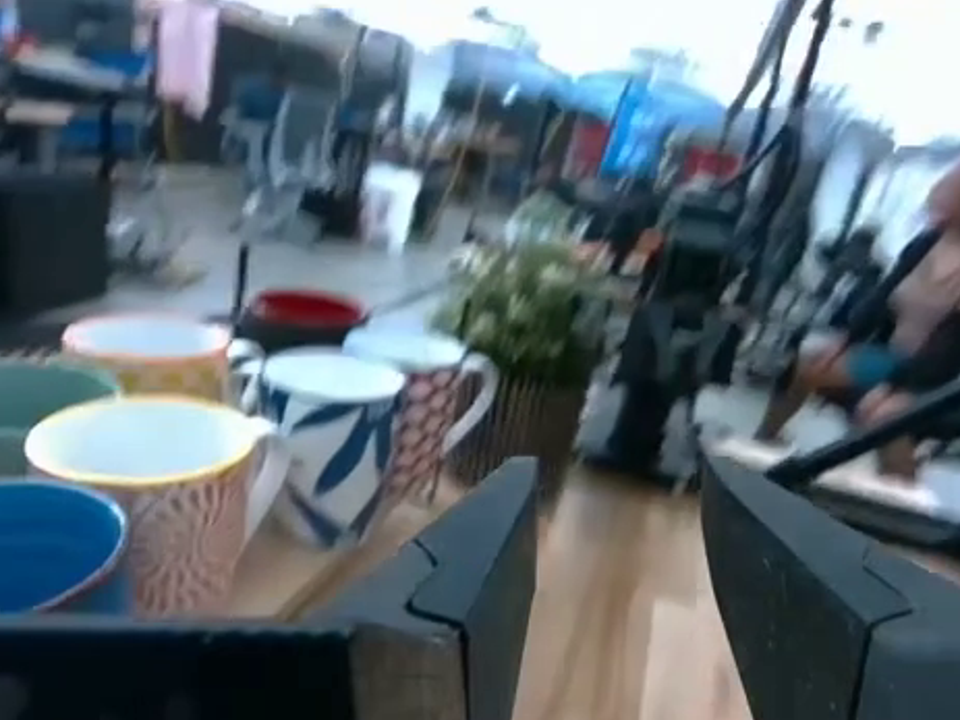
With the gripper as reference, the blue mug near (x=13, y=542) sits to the left.
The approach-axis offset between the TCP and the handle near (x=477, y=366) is 39.0 centimeters.
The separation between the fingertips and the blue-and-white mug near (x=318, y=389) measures 31.0 centimeters.
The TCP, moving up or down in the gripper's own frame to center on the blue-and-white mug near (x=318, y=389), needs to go 8.3 centimeters down.
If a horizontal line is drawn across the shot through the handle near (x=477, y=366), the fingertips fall below it.
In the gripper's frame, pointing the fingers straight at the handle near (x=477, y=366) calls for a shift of 8.2 centimeters to the left and 11.7 centimeters down.
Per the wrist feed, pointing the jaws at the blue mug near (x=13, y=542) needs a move down.
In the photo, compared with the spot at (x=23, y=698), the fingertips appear higher.
